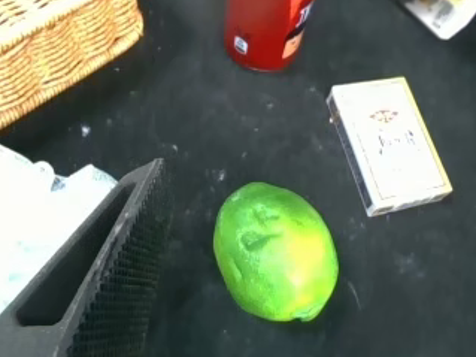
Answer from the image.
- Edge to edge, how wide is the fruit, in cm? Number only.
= 6.7
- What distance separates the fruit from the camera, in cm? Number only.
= 24.6
